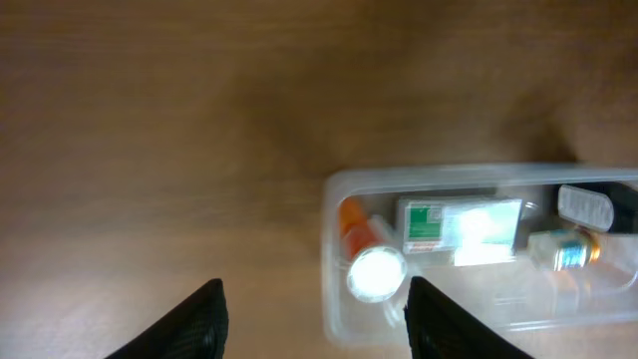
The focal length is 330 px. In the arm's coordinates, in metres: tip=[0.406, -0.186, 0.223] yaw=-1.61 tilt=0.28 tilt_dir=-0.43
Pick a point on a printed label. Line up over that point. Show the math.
Printed label: at (585, 207)
Going straight down, the gripper lands at: (293, 168)
Error right in the picture ~ 0.285 m
Error up in the picture ~ -0.034 m
Picture right, in the arm's axes = (cos(yaw), sin(yaw)) = (cos(-1.61), sin(-1.61)) = (-0.039, -0.999)
Picture up, in the arm's axes = (-sin(yaw), cos(yaw)) = (0.999, -0.039)
Move = error right * picture right + error up * picture up = 0.285 * (-0.039, -0.999) + (-0.034) * (0.999, -0.039) = (-0.045, -0.283) m
Target = tip + move = (0.406, -0.186) + (-0.045, -0.283) = (0.361, -0.469) m
Length of the move = sqrt((-0.045)**2 + (-0.283)**2) = 0.287 m
Lined up already (within 0.02 m)? 0.287 >= 0.02, so no
